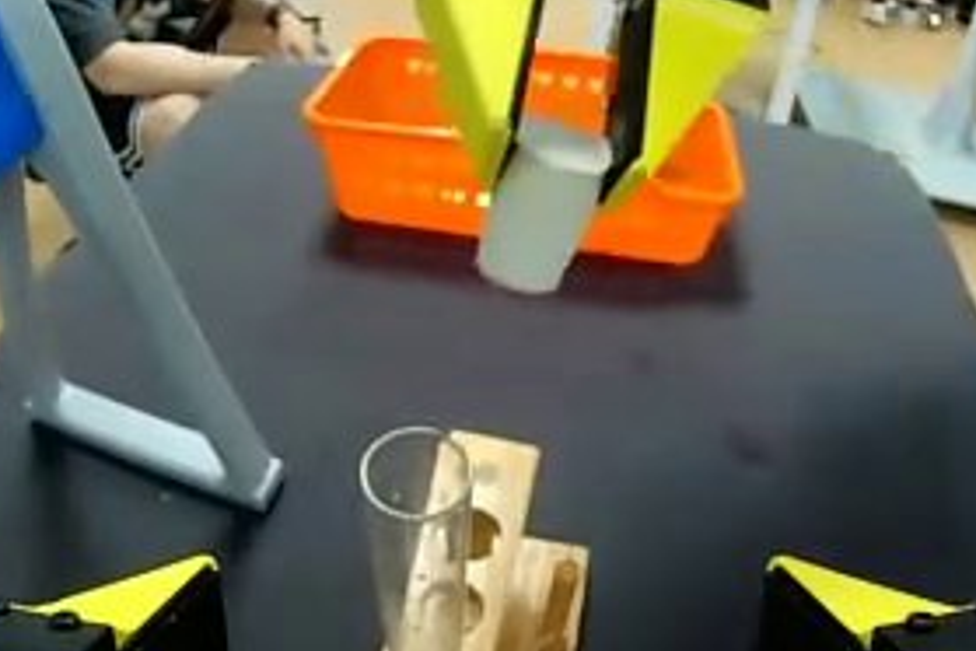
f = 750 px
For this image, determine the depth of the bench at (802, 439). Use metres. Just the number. 0.40
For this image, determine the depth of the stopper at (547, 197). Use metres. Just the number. 0.12
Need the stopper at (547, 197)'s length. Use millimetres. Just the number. 29
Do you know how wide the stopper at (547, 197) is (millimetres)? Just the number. 16
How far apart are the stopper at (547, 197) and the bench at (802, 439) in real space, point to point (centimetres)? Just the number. 35
